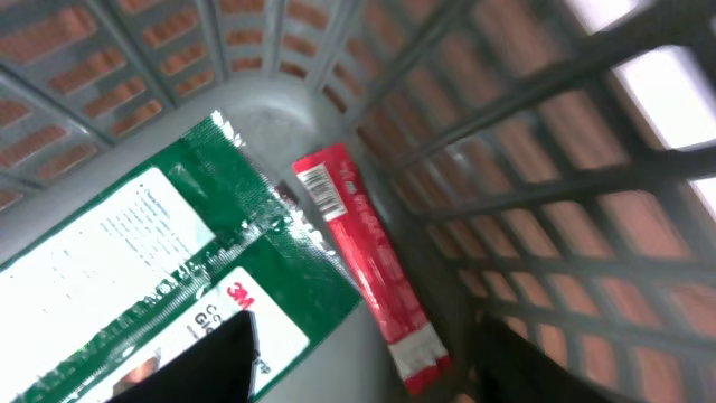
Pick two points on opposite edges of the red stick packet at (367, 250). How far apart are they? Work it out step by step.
Physical size ≈ 16.0 cm
Edges: (317, 152), (434, 379)
Apparent size = √((434 - 317)² + (379 - 152)²) = 255 px
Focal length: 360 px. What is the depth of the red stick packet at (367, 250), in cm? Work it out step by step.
Depth = focal length · physical size / apparent size = 360 · 16.0 / 255 = 22.6 cm
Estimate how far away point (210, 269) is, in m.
0.199
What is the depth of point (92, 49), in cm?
13.0
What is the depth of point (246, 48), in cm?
19.0
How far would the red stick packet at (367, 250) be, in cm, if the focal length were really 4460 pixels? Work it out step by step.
Depth = focal length · physical size / apparent size = 4460 · 16.0 / 255 = 279.8 cm
